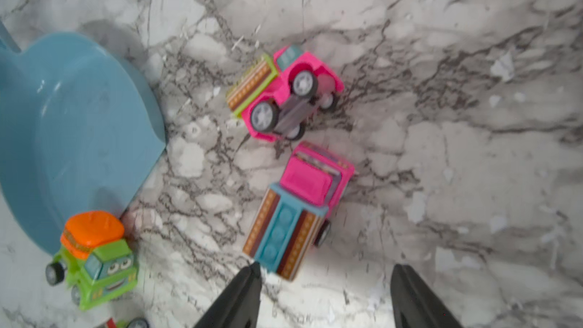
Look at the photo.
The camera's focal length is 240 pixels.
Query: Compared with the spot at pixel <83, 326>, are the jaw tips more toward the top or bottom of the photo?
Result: top
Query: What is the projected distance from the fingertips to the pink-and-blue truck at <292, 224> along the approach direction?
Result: around 0.8 cm
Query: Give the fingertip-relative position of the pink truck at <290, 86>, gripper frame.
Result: 1.3 cm left, 6.3 cm up and 3.8 cm forward
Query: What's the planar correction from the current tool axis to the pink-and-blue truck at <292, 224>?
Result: 1.1 cm left and 2.1 cm up
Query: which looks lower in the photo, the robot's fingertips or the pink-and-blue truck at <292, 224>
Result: the robot's fingertips
